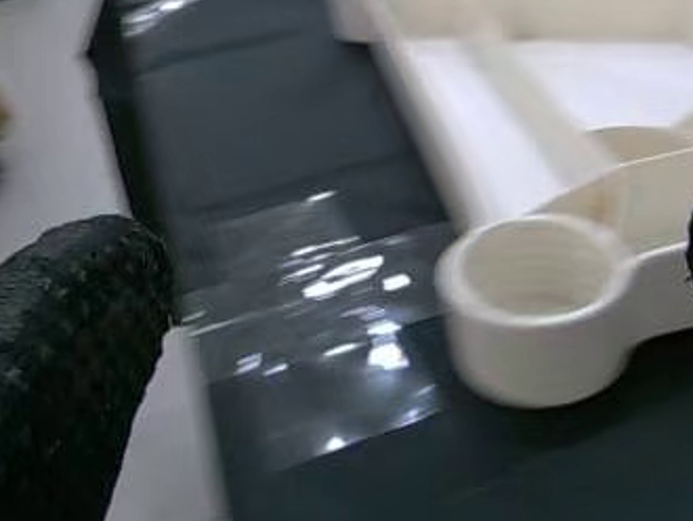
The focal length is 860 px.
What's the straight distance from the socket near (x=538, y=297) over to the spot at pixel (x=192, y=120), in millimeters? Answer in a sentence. Taking depth into account, the socket near (x=538, y=297) and the spot at pixel (x=192, y=120) are 298 mm apart.
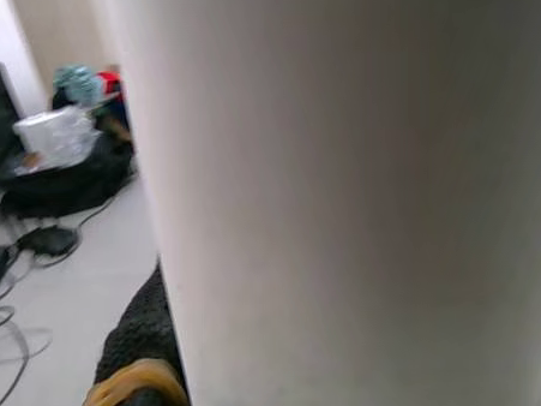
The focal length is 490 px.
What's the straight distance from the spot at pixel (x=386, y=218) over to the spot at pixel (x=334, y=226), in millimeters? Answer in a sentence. Taking depth into account, the spot at pixel (x=386, y=218) and the spot at pixel (x=334, y=226) are 5 mm apart.
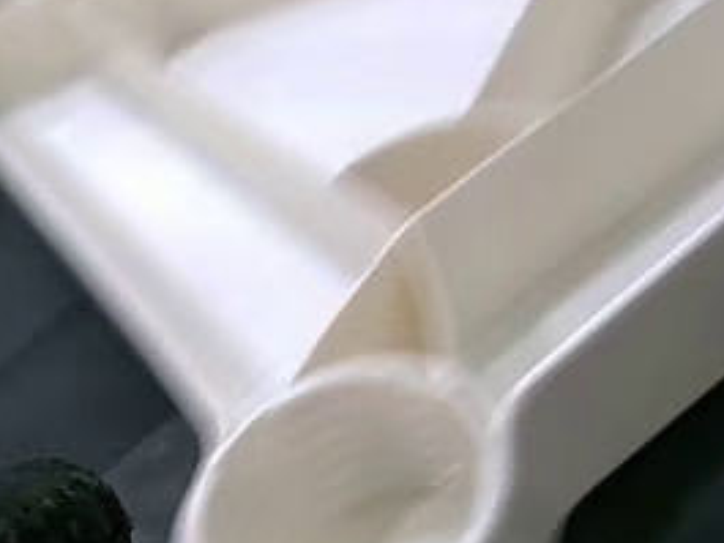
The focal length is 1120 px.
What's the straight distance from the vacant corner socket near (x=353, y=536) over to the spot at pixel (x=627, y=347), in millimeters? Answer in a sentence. Taking depth into account, the vacant corner socket near (x=353, y=536) and the spot at pixel (x=627, y=347) are 57 mm apart.
